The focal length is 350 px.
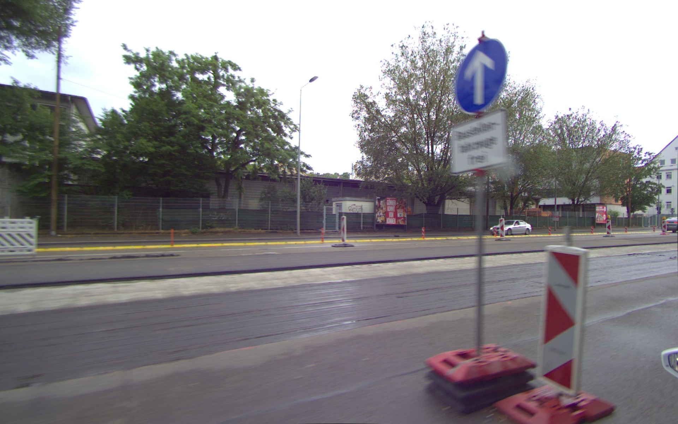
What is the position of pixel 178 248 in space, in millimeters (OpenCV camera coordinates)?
(-5692, 1155, 12127)

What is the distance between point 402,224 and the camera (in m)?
34.1

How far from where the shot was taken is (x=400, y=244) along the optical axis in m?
14.0

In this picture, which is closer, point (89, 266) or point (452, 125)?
point (452, 125)

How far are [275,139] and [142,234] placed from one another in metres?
10.2

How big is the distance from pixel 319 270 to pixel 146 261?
13.9 ft

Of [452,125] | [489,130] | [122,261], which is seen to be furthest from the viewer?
[122,261]

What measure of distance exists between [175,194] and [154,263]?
20389 millimetres

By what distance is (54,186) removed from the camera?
2028 centimetres

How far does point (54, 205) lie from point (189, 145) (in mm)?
8633

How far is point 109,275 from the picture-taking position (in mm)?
7113

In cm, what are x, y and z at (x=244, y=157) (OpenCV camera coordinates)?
(-727, -413, 2610)

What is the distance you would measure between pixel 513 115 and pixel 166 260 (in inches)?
342

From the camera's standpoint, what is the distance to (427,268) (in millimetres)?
9538

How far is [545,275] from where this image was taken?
2785mm

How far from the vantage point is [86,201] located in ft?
79.9

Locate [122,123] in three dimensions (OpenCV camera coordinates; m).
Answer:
(-14.23, -5.68, 22.59)

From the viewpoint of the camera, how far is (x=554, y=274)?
2729 mm

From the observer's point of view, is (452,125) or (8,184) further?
(8,184)

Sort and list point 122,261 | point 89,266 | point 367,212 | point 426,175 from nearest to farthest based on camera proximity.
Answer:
point 89,266, point 122,261, point 367,212, point 426,175

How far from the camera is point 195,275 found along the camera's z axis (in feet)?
25.4

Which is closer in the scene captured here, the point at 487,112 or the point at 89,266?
the point at 487,112

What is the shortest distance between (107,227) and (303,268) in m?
19.5
